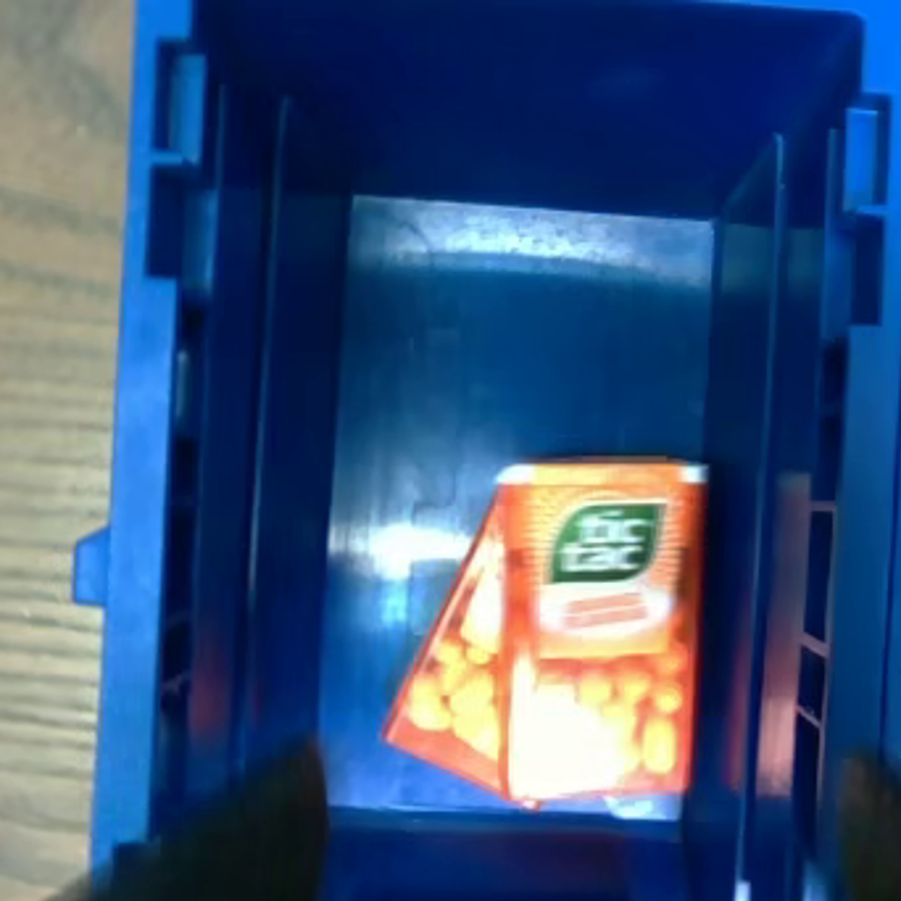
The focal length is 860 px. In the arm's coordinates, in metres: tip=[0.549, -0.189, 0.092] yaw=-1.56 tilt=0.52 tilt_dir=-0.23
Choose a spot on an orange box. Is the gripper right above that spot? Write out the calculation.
Orange box: at (570, 633)
Going straight down, the gripper lands at: (543, 692)
Error right in the picture ≈ 0.004 m
Error up in the picture ≈ 0.010 m
Picture right, in the arm's axes = (cos(yaw), sin(yaw)) = (cos(-1.56), sin(-1.56)) = (0.011, -1.000)
Picture up, in the arm's axes = (-sin(yaw), cos(yaw)) = (1.000, 0.011)
Move = error right × picture right + error up × picture up = 0.004 × (0.011, -1.000) + 0.010 × (1.000, 0.011) = (0.010, -0.004) m
Goal = tip + move = (0.549, -0.189) + (0.010, -0.004) = (0.559, -0.193) m
Distance to move = √(0.010² + (-0.004)²) = 0.011 m
Lined up (within 0.02 m)? 0.011 < 0.02, so yes
